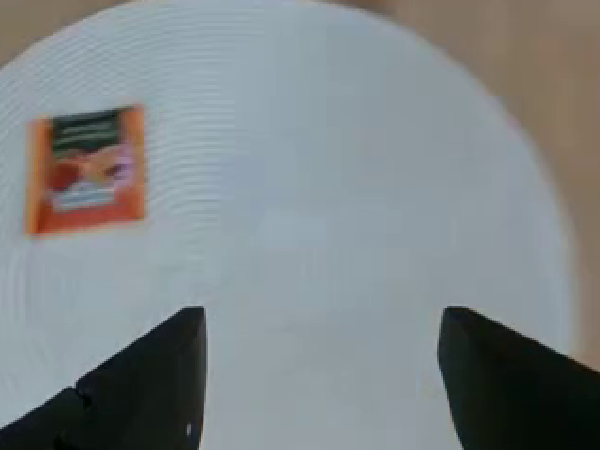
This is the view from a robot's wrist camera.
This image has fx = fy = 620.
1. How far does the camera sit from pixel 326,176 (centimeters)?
33 centimeters
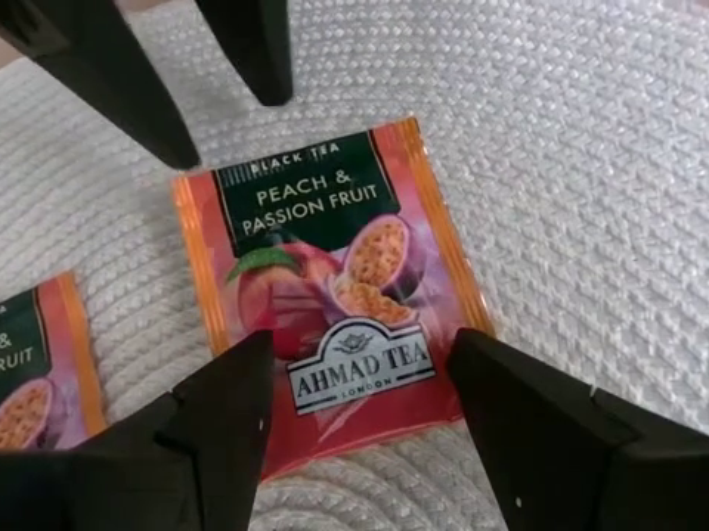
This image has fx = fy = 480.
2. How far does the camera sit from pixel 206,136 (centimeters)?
13 centimeters
